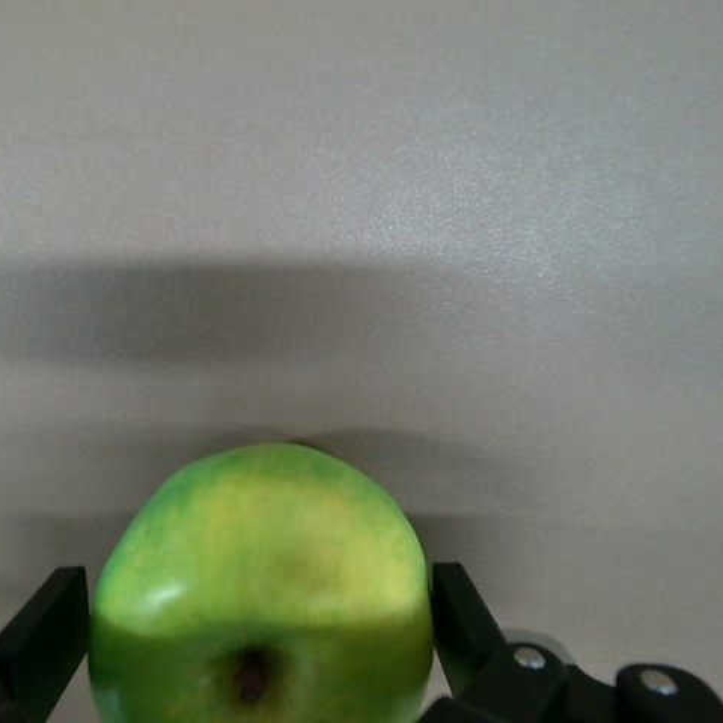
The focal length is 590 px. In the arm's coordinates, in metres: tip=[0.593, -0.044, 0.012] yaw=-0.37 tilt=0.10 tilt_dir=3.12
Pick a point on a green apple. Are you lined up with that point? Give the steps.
Green apple: pixel (262, 594)
Where the gripper would land: (260, 576)
Gap right in the image ≈ 0.009 m
Gap up in the image ≈ 0.024 m, ignoring height (the point only appears below the landing spot because of the viewpoint)
Image right, in the arm's axes = (cos(yaw), sin(yaw)) = (cos(-0.37), sin(-0.37)) = (0.932, -0.362)
Image up, in the arm's axes = (-sin(yaw), cos(yaw)) = (0.362, 0.932)
Move = gap right * image right + gap up * image up = 0.009 * (0.932, -0.362) + 0.024 * (0.362, 0.932) = (0.017, 0.019) m
Target = tip + move = (0.593, -0.044) + (0.017, 0.019) = (0.610, -0.025) m
Distance to move = sqrt(0.017^2 + 0.019^2) = 0.025 m
Lined up (within 0.02 m)? 0.025 >= 0.02, so no
